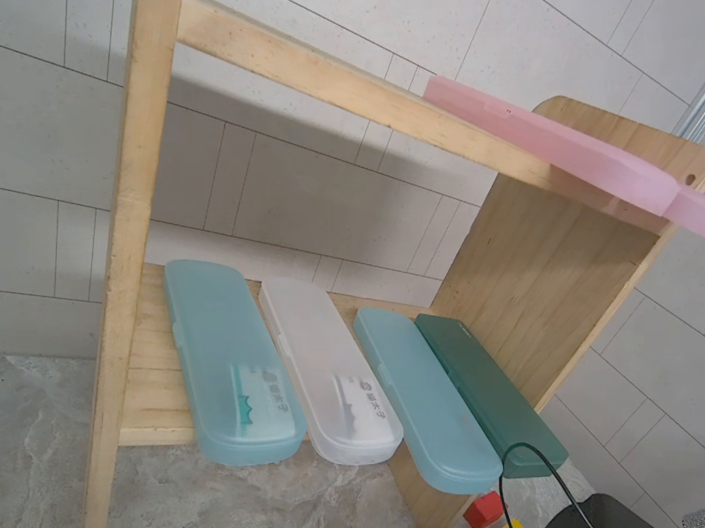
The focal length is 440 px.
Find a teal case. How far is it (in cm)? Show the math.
Position in the image: (243, 404)
Endpoints: (181, 370), (276, 350)
Span in pixels = √((276 - 181)² + (370 - 350)²) = 97 px
Real span ≈ 7.0 cm
Depth = focal length × real span / span in pixels = 440 × 7.0 / 97 = 31.8 cm
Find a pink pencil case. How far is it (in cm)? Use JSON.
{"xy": [601, 164], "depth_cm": 24.2}
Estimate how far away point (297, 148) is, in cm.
53.8
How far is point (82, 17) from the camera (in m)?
0.398
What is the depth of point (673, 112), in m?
0.709
